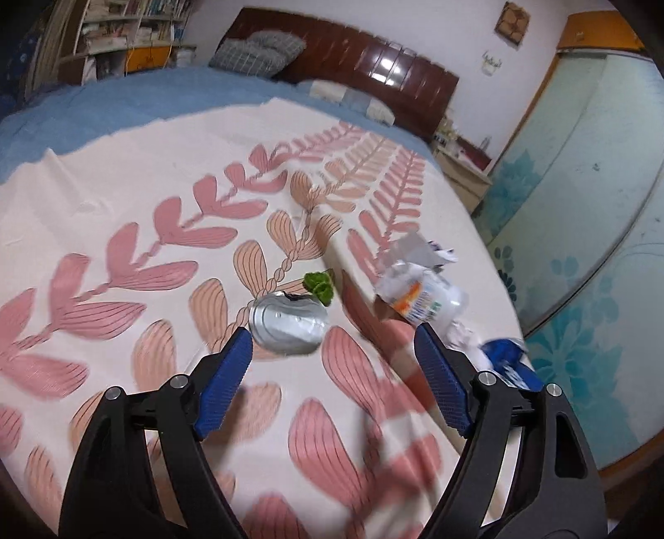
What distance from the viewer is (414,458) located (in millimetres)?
119

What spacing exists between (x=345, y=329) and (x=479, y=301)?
22.8 cm

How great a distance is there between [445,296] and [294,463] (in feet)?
0.51

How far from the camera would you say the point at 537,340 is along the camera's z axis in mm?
824

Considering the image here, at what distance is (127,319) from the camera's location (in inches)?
5.42

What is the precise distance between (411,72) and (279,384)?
6.564ft

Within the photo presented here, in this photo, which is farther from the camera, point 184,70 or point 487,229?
point 487,229

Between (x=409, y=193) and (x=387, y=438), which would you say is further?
(x=409, y=193)

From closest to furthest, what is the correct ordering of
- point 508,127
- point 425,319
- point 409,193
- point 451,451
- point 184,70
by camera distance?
point 451,451
point 425,319
point 409,193
point 184,70
point 508,127

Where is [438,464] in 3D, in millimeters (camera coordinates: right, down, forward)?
(66, 123, 113)

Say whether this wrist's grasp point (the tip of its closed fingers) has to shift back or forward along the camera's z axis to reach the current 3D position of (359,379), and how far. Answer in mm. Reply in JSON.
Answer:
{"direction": "forward", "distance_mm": 36}

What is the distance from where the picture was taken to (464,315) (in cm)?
27.8

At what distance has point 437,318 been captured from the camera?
17.8 cm

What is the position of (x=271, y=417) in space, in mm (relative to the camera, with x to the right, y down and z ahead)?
(-36, 90, 131)

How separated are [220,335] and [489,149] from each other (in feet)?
7.42

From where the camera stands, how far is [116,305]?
14.0 centimetres

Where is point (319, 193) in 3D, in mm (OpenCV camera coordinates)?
(-15, -90, 305)

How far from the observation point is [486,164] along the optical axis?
157.8cm

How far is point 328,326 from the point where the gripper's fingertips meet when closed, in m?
0.07

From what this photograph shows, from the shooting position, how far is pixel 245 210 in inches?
11.46

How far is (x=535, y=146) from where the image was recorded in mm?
1194

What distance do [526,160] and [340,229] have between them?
5.977ft

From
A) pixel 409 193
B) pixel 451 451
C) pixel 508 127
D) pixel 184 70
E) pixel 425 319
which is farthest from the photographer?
pixel 508 127

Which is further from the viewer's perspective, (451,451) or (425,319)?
(425,319)

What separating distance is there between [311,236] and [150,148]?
0.32 metres

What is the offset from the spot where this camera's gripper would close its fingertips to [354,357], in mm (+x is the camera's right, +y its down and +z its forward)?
(17, 32, 50)

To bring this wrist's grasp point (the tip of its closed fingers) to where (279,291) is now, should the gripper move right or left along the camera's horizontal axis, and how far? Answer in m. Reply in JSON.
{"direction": "left", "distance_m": 0.044}
